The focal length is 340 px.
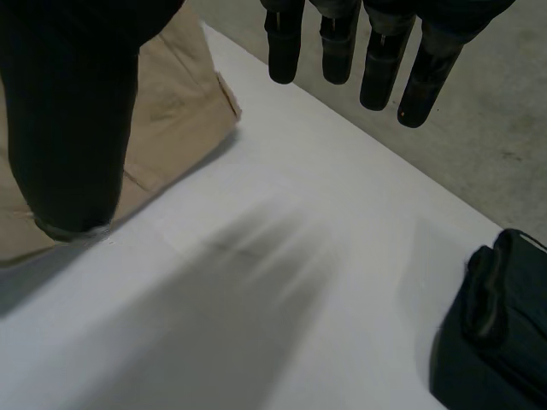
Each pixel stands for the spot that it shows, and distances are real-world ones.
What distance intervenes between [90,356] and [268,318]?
0.106 m

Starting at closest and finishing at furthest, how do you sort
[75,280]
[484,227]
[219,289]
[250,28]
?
[75,280] → [219,289] → [484,227] → [250,28]

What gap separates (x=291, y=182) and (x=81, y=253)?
0.227 m

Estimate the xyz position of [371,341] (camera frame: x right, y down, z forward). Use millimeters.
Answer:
(74, 102, 247)

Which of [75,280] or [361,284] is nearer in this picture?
[75,280]

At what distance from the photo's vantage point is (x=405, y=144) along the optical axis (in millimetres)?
649

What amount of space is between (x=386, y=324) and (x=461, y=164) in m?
0.459

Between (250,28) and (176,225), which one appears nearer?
(176,225)

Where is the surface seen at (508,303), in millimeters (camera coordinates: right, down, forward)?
(193, 83, 271)

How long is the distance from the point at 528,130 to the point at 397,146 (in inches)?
8.19

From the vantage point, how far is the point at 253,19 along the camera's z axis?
72.3cm

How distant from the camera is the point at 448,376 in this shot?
9.73 inches

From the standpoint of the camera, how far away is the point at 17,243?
0.181m

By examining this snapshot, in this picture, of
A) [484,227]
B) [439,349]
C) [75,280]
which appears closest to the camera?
[75,280]

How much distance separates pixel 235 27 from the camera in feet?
2.463

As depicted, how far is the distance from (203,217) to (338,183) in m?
0.213

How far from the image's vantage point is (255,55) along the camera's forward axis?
0.746m

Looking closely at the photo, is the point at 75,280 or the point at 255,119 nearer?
the point at 75,280

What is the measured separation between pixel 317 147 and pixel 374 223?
0.509ft

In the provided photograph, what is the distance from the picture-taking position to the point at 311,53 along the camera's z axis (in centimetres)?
68.4

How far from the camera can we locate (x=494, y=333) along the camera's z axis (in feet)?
0.838

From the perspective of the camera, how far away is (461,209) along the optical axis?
1.915 ft

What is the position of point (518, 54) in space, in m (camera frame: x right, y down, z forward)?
(0.389, -0.232, 0.523)
